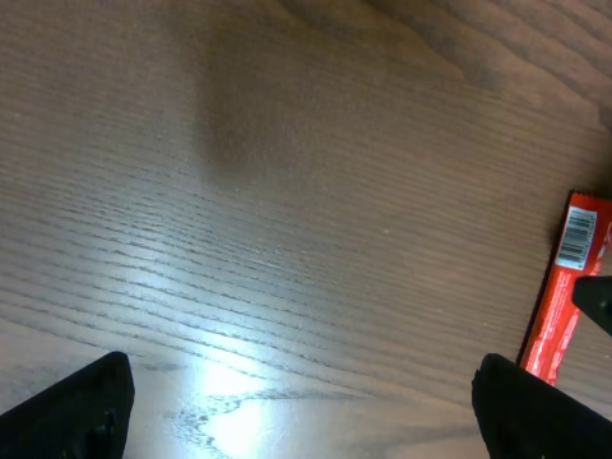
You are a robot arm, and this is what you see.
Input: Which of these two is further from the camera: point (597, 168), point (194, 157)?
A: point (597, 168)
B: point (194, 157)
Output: A
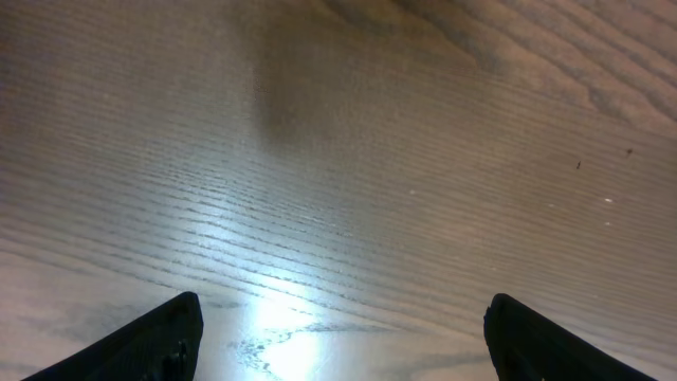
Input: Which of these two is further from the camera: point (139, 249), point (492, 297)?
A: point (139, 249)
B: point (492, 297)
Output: B
